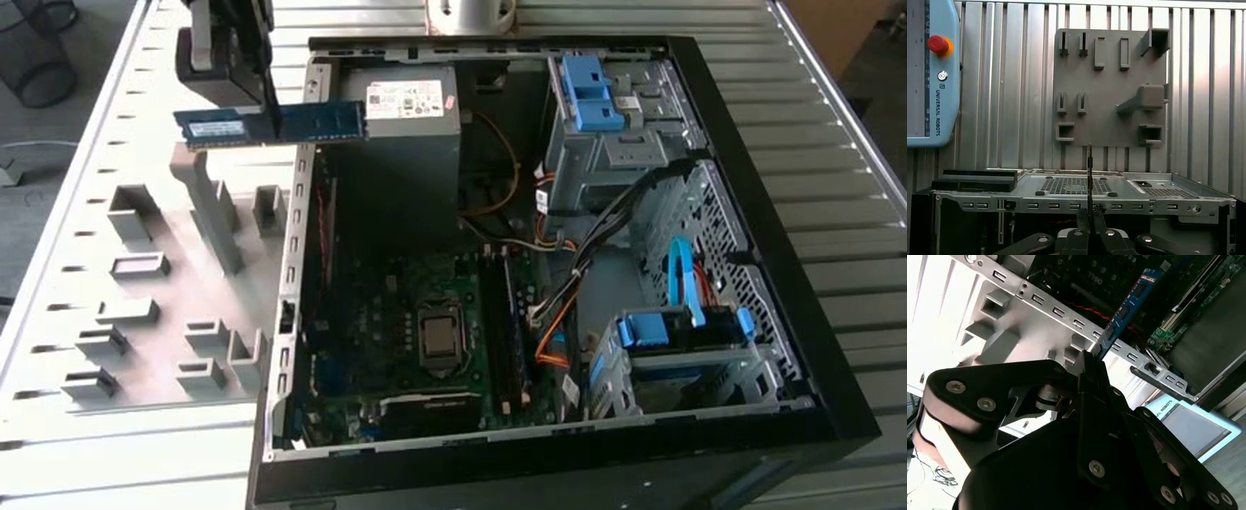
(1) Which is the more faraway one, the spot at (1223, 477) or the blue stick at (1124, 310)?
1. the blue stick at (1124, 310) 2. the spot at (1223, 477)
Solution: 2
(2) Which is nearer to us in this shot, the spot at (1078, 425) or the spot at (1225, 360)?
1. the spot at (1078, 425) 2. the spot at (1225, 360)
Solution: 1
(3) Identify the one closer to the camera: the spot at (977, 296) or the spot at (945, 358).
1. the spot at (945, 358) 2. the spot at (977, 296)
Solution: 2
(4) Which one is less deep in the scene, the spot at (1186, 366) or the spot at (1227, 342)?
1. the spot at (1227, 342) 2. the spot at (1186, 366)
Solution: 1
(5) Distance between the blue stick at (1124, 310) and the spot at (945, 358) please
1. 697 millimetres 2. 1232 millimetres 3. 223 millimetres 4. 394 millimetres
Solution: 4
(6) Could you tell me how far apart the spot at (1186, 366) and the spot at (1223, 477) really are?
1. 2234 millimetres 2. 1451 millimetres
Solution: 1
